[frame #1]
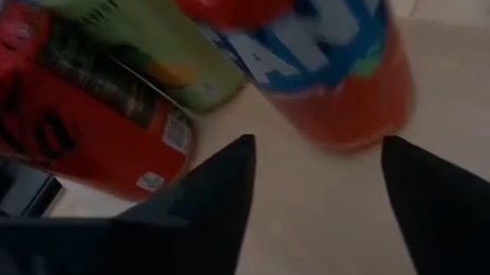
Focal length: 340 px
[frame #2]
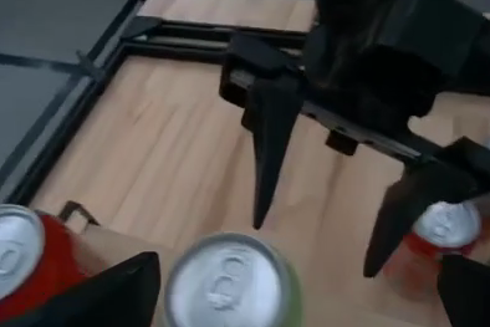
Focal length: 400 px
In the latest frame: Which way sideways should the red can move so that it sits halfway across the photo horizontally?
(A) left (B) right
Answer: B
